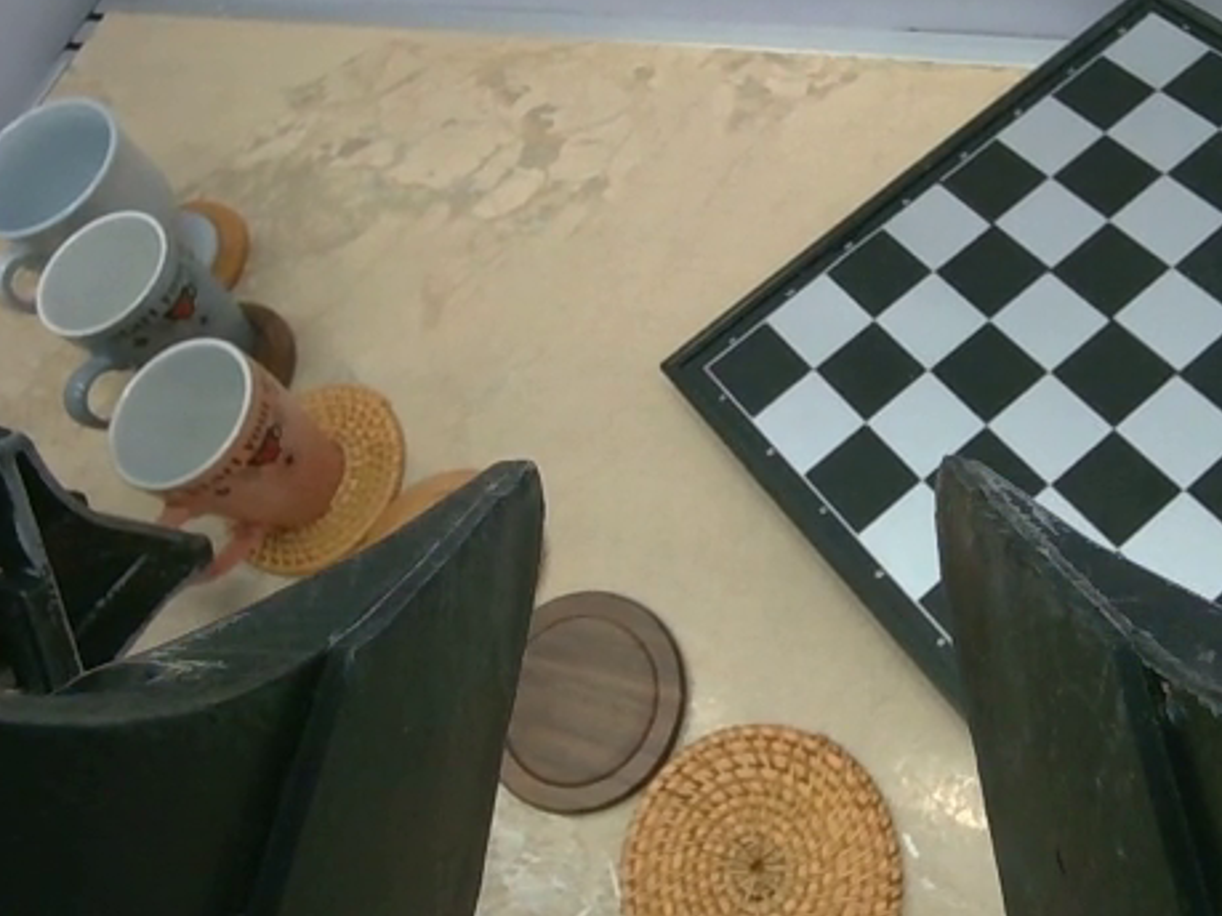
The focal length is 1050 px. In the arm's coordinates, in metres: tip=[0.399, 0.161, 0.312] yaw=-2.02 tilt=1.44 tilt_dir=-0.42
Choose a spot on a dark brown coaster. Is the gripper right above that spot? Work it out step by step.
Dark brown coaster: pixel (592, 701)
Spot straight below the gripper: (924, 810)
Error right in the picture ≈ -0.130 m
Error up in the picture ≈ 0.045 m
Picture right, in the arm's axes = (cos(yaw), sin(yaw)) = (cos(-2.02), sin(-2.02)) = (-0.434, -0.901)
Picture up, in the arm's axes = (-sin(yaw), cos(yaw)) = (0.901, -0.434)
Move = error right × picture right + error up × picture up = -0.130 × (-0.434, -0.901) + 0.045 × (0.901, -0.434) = (0.097, 0.098) m
New position = tip + move = (0.399, 0.161) + (0.097, 0.098) = (0.496, 0.259) m
Length of the move = √(0.097² + 0.098²) = 0.138 m
Lined up (within 0.02 m)? 0.138 ≥ 0.02, so no
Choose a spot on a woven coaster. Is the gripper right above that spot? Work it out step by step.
Woven coaster: pixel (358, 475)
Spot straight below the gripper: (924, 810)
Error right in the picture ≈ -0.257 m
Error up in the picture ≈ 0.158 m
Picture right, in the arm's axes = (cos(yaw), sin(yaw)) = (cos(-2.02), sin(-2.02)) = (-0.434, -0.901)
Picture up, in the arm's axes = (-sin(yaw), cos(yaw)) = (0.901, -0.434)
Move = error right × picture right + error up × picture up = -0.257 × (-0.434, -0.901) + 0.158 × (0.901, -0.434) = (0.254, 0.163) m
New position = tip + move = (0.399, 0.161) + (0.254, 0.163) = (0.653, 0.324) m
Length of the move = √(0.254² + 0.163²) = 0.302 m
Lined up (within 0.02 m)? 0.302 ≥ 0.02, so no
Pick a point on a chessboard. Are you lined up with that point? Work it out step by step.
Chessboard: pixel (1146, 318)
Spot straight below the gripper: (924, 810)
Error right in the picture ≈ 0.113 m
Error up in the picture ≈ 0.183 m
Picture right, in the arm's axes = (cos(yaw), sin(yaw)) = (cos(-2.02), sin(-2.02)) = (-0.434, -0.901)
Picture up, in the arm's axes = (-sin(yaw), cos(yaw)) = (0.901, -0.434)
Move = error right × picture right + error up × picture up = 0.113 × (-0.434, -0.901) + 0.183 × (0.901, -0.434) = (0.116, -0.181) m
New position = tip + move = (0.399, 0.161) + (0.116, -0.181) = (0.515, -0.020) m
Length of the move = √(0.116² + (-0.181)²) = 0.215 m
Lined up (within 0.02 m)? 0.215 ≥ 0.02, so no
